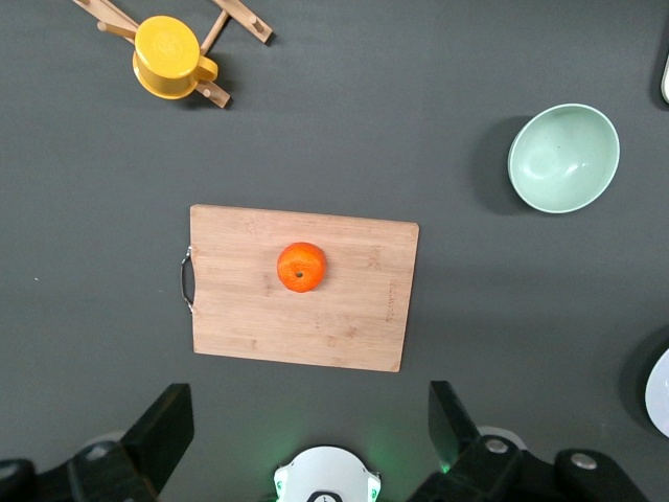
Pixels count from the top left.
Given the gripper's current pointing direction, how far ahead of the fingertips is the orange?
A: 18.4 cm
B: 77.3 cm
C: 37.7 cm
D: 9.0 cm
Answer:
C
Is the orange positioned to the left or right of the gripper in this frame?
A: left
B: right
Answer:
A
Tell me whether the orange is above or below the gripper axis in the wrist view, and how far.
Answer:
1.8 cm up
